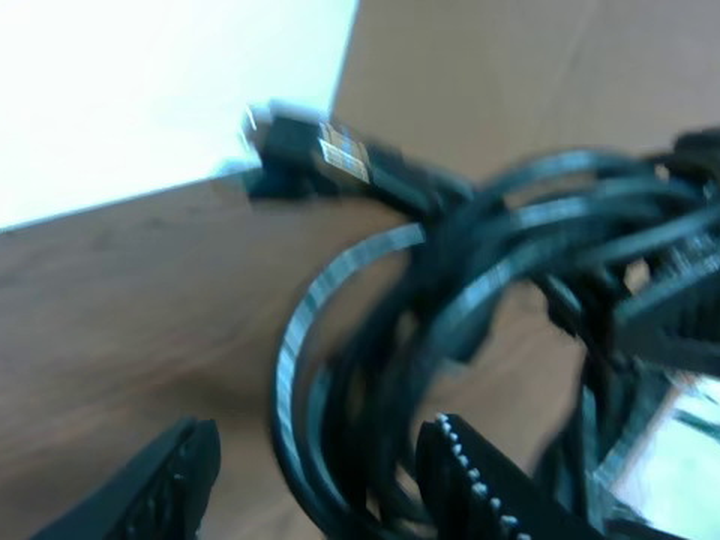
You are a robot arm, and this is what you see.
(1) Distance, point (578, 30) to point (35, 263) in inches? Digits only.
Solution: 32.3
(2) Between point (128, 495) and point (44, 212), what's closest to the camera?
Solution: point (128, 495)
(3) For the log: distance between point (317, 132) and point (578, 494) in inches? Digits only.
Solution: 5.1
